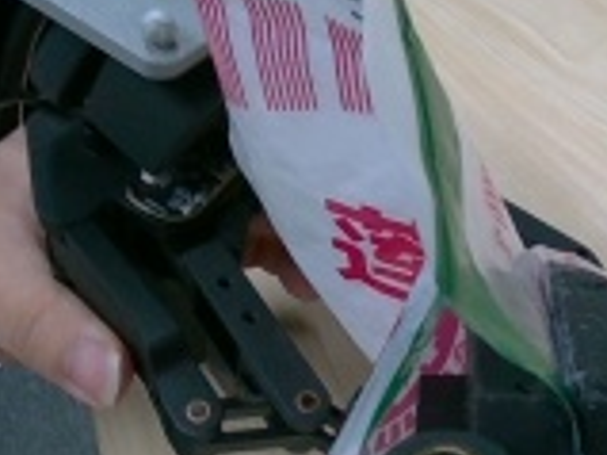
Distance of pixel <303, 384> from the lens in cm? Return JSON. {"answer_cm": 17.7}
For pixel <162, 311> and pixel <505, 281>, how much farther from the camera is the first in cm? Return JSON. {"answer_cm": 8.2}
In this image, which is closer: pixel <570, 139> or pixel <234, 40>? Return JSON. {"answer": "pixel <234, 40>"}
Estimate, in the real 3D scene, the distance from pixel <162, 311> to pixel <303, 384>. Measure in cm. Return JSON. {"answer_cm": 3.5}
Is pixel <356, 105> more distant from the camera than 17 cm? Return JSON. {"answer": false}
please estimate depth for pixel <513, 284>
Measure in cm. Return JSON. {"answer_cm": 10.5}
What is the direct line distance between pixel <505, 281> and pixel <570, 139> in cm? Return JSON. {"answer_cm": 21.8}
